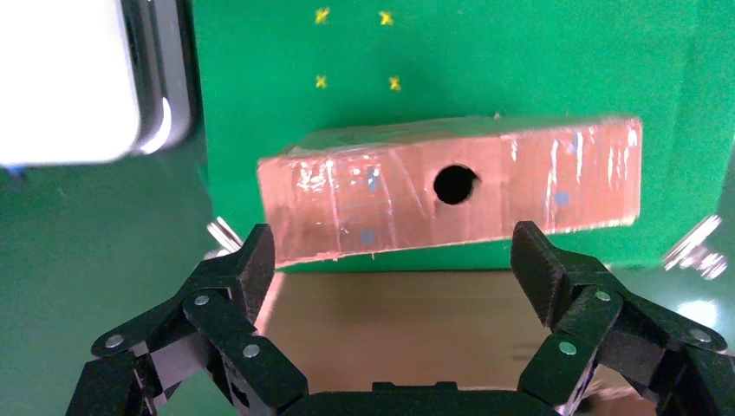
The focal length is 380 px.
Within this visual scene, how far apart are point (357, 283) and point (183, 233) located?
22.1 cm

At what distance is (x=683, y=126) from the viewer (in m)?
0.397

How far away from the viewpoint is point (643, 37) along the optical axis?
0.374 meters

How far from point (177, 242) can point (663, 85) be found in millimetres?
568

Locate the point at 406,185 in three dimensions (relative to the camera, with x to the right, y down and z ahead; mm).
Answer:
(23, -17, 242)

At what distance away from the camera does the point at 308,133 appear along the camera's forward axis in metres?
0.404

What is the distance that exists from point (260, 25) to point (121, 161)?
8.94 inches

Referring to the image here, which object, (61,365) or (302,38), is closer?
(302,38)

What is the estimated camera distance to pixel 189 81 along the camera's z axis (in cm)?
39.1

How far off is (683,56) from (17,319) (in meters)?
0.848

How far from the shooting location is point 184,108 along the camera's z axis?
15.65 inches

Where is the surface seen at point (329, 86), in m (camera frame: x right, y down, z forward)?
(-0.041, -0.130, 0.388)

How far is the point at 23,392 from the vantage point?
1.745 ft

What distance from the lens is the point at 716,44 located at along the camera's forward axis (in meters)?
0.375

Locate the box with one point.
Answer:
[451, 195]

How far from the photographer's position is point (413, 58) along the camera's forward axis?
1.251 feet
